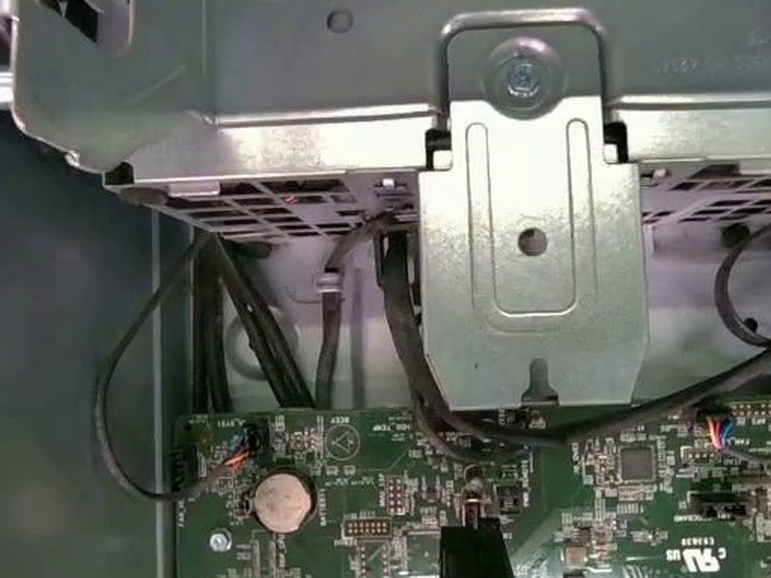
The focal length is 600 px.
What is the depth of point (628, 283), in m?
0.13
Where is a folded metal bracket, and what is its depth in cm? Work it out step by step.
Pixel: (532, 276)
Opposite edges: (519, 24), (539, 399)
Size in pixels = sqrt((539 - 519)^2 + (399 - 24)^2) = 376 px
True size: about 8.2 cm
Depth = focal length * true size / size in pixels = 600 * 8.2 / 376 = 13.1 cm
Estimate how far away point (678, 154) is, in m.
0.13
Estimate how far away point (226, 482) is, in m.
0.21
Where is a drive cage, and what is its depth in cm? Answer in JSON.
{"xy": [410, 57], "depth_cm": 13.2}
